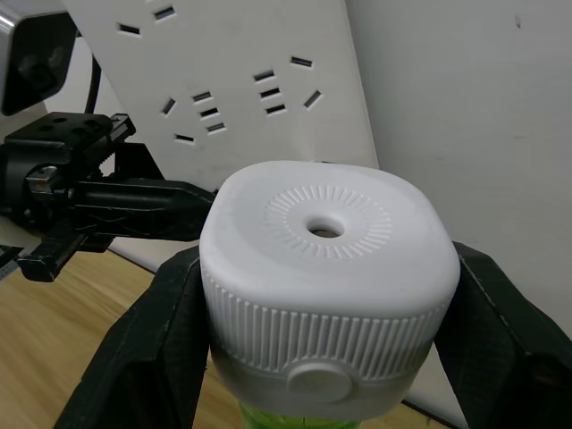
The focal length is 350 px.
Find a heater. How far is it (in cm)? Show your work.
Location: (327, 276)
Edges: (202, 279), (448, 303)
Size in pixels = sqrt((448 - 202)^2 + (303 - 279)^2) = 247 px
Physical size: about 5.0 cm
Depth = focal length * physical size / size in pixels = 350 * 5.0 / 247 = 7.1 cm
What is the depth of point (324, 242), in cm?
7.6
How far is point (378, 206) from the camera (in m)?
0.09
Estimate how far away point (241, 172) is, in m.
0.10
